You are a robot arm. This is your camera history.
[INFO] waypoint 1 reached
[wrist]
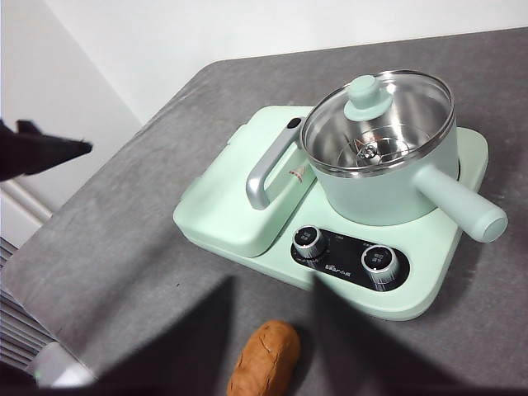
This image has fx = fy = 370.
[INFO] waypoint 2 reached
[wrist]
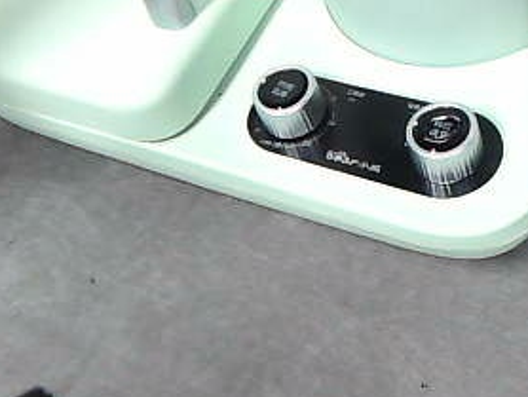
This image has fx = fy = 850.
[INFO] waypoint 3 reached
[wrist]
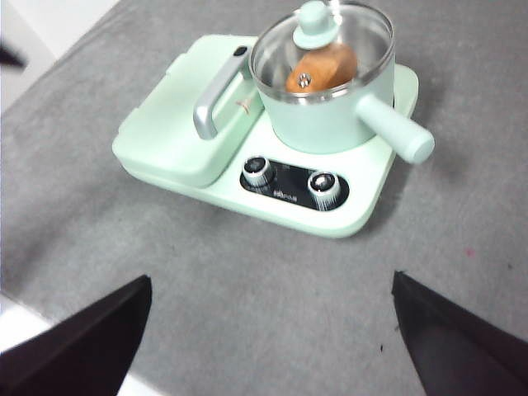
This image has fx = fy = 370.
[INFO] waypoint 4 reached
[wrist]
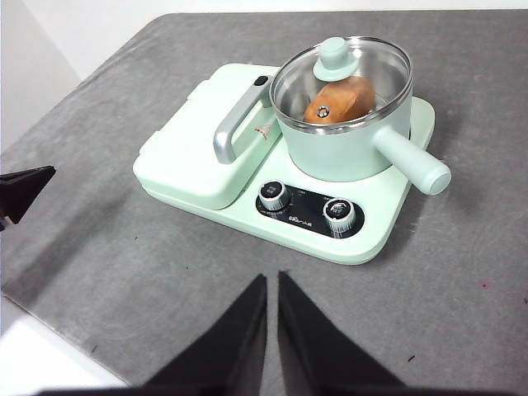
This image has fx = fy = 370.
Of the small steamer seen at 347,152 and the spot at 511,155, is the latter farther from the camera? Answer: yes
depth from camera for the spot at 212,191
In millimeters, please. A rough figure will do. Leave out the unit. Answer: 448
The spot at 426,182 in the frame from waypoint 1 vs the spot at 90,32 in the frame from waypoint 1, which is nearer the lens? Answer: spot at 426,182 in the frame from waypoint 1
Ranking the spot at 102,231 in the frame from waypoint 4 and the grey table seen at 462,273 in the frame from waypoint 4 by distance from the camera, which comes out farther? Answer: spot at 102,231 in the frame from waypoint 4
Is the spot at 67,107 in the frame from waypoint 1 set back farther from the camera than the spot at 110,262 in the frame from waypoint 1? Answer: yes
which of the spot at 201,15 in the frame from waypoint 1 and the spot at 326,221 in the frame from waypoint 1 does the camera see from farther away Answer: spot at 201,15 in the frame from waypoint 1
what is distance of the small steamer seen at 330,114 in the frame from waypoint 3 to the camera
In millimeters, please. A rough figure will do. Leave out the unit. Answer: 380
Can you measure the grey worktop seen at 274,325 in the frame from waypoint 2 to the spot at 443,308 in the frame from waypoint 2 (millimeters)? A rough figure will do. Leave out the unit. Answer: 87
